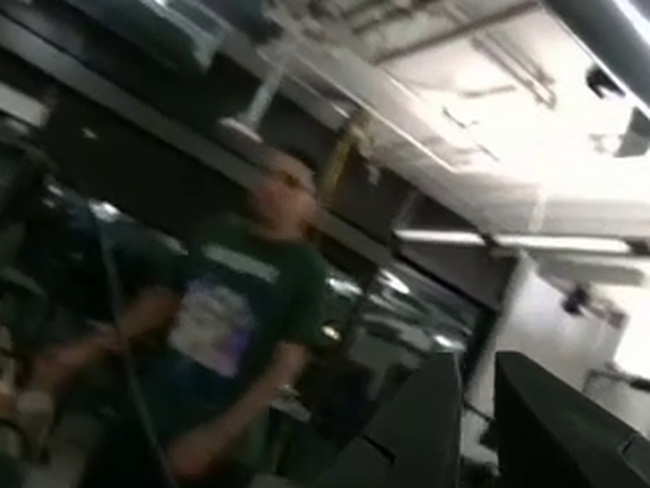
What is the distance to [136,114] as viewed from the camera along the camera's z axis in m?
4.602

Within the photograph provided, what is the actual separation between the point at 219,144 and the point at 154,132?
42.4cm

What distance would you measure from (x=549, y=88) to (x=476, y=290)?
219.0cm

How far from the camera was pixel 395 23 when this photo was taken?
3459 mm

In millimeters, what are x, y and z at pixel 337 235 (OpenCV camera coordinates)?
(112, -60, 5066)

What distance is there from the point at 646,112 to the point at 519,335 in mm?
2809

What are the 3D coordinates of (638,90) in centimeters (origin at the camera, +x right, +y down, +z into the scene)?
(119.2, -59.0, 236.6)

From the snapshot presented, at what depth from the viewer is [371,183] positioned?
16.845 ft

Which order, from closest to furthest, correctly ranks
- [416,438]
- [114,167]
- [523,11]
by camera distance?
[416,438] < [523,11] < [114,167]

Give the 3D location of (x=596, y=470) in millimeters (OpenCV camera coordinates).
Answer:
(27, 23, 61)

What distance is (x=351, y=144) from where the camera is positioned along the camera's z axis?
507.0cm

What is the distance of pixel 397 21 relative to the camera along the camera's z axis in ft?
11.250

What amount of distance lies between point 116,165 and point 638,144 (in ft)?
10.717

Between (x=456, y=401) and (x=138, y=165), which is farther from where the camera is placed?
(x=138, y=165)

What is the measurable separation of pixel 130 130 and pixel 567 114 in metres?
2.814

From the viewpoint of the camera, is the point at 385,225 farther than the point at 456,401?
Yes

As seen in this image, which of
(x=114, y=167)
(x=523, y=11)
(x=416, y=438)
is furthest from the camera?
(x=114, y=167)

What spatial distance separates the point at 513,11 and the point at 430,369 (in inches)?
124.40

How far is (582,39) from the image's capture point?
2.235m

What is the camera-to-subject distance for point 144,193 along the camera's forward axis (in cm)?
462.9

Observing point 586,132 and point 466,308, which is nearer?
point 586,132

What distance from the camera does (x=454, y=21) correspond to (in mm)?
3217

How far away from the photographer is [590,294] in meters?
5.023
